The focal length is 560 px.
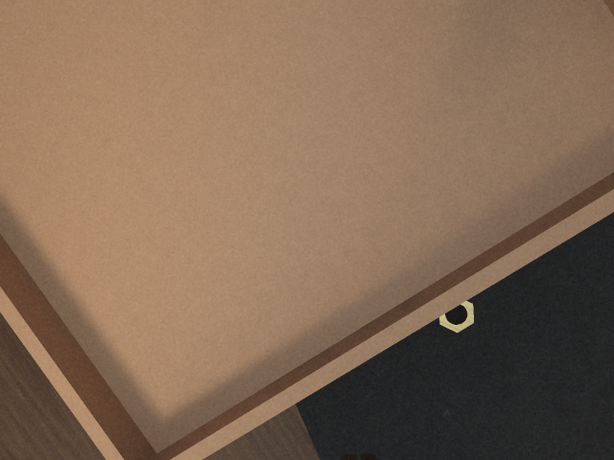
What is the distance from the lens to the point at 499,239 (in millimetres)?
211

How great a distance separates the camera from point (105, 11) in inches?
8.58

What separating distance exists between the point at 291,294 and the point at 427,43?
109mm

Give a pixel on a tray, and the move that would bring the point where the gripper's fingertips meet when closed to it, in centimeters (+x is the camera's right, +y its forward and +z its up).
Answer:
(277,190), offset (-2.3, 9.5, 6.7)

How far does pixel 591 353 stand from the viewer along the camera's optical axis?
21.6 centimetres

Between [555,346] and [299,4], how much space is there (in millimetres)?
164

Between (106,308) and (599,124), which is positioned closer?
(599,124)

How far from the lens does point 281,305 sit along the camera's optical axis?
0.740 ft

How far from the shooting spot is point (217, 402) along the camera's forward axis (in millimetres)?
235

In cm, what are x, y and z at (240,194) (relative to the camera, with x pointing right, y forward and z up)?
(-2.6, 22.1, 1.4)

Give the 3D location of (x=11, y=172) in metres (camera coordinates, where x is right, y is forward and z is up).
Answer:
(-0.123, 0.232, 0.024)

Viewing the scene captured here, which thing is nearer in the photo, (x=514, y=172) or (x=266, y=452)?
(x=514, y=172)

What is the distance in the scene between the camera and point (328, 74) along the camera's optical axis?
0.692 ft

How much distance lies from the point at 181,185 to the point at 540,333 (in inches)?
6.02

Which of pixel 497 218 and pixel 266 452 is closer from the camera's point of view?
pixel 497 218

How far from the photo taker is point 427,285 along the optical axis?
217 mm

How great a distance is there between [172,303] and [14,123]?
3.86 inches

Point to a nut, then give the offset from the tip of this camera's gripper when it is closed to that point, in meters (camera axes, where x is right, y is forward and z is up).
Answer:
(460,321), offset (0.048, 0.092, 0.016)

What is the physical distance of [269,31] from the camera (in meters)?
0.21
